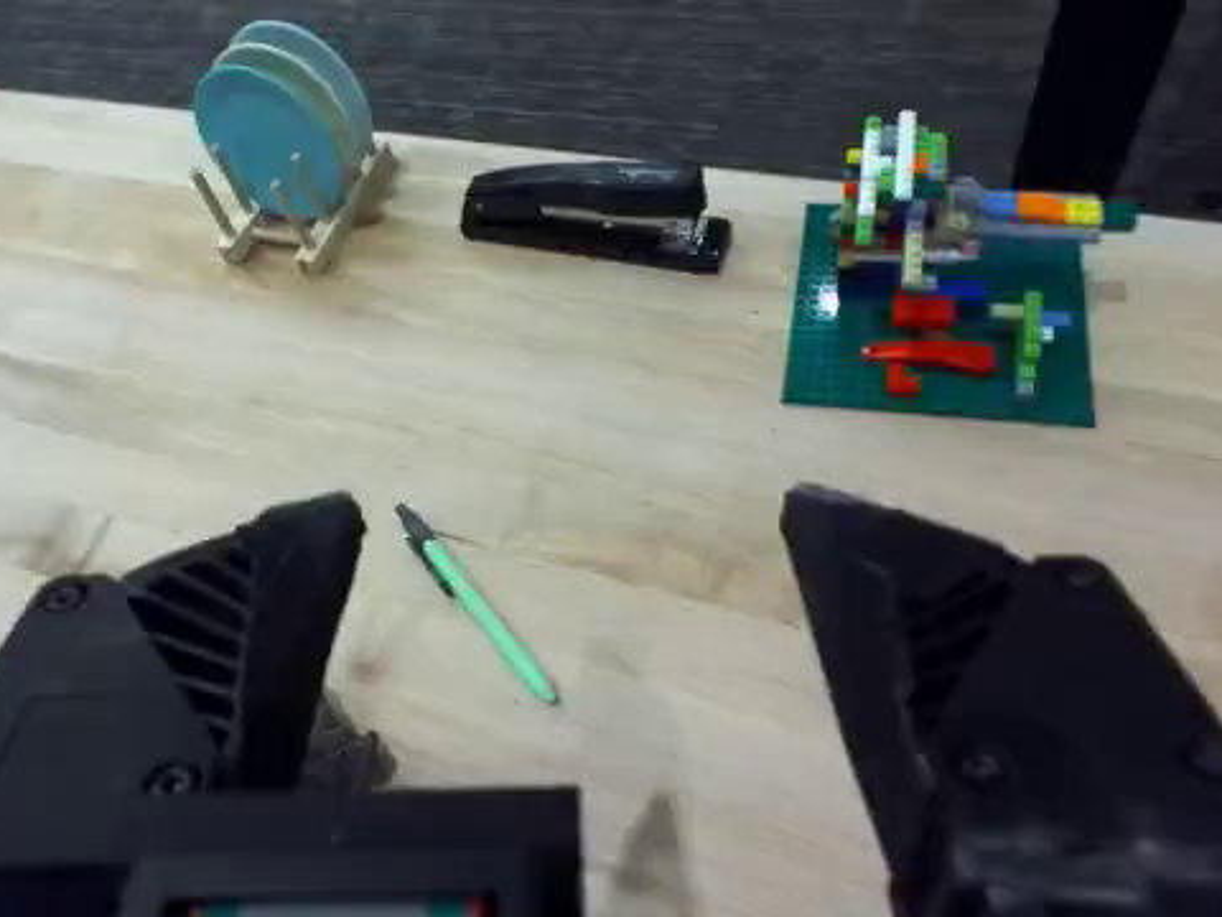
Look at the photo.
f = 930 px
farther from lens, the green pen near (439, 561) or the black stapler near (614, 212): The black stapler.
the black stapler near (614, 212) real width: 0.06 metres.
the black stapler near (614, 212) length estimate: 0.17 metres.
